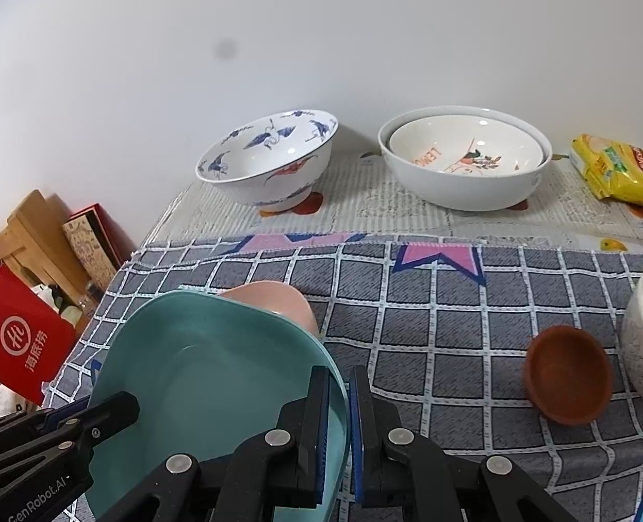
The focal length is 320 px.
The scene depth at point (580, 313) is 7.7 inches.
Point (371, 223) lies at roughly 13.1 inches from the camera.
The estimated depth of point (221, 199) from the camera is 18.0 inches.
Point (320, 96) lies at roughly 16.1 inches from the camera.
From where the picture was taken, point (442, 286) is about 9.9 inches away.
Looking through the camera, point (494, 154) is about 13.8 inches away.
Seen from the camera, point (236, 474) lies at a depth of 2.3 inches.
The straight-line distance between point (371, 223) and point (320, 96) is 8.5 inches.
